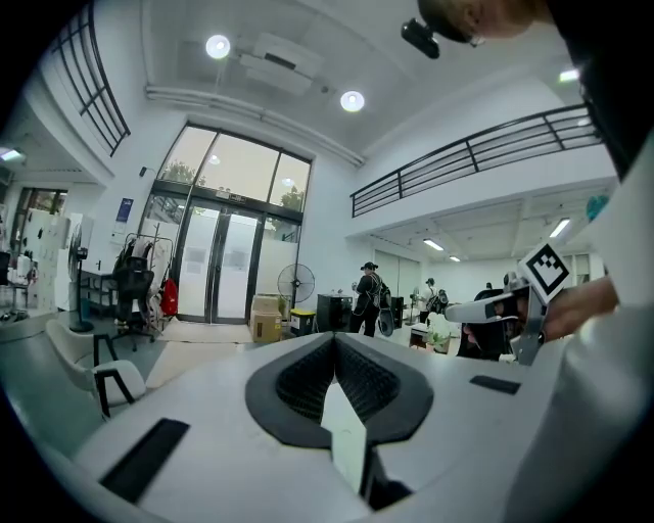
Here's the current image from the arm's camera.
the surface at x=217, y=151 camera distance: 106.0 in
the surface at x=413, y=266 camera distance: 240.0 in
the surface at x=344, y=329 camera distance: 121.9 in
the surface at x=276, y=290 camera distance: 130.9 in
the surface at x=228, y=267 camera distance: 110.7 in
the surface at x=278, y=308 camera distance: 113.8 in
